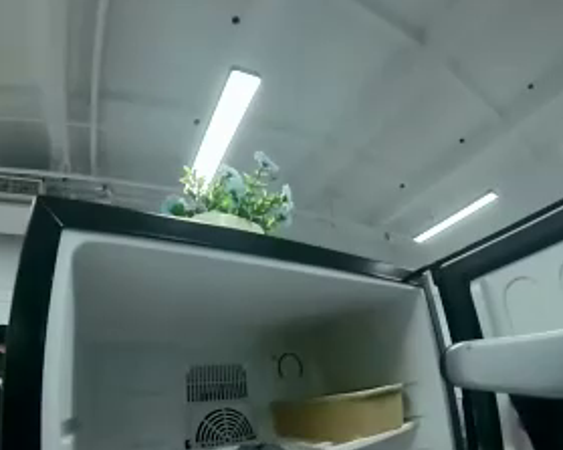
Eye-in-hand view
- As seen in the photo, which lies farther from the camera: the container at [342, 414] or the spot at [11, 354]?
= container at [342, 414]
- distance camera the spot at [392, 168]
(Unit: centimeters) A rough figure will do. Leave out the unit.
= 405
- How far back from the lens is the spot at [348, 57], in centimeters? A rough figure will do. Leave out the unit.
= 271
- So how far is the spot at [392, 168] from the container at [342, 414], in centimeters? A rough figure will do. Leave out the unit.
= 413
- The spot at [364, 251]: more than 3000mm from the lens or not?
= Yes
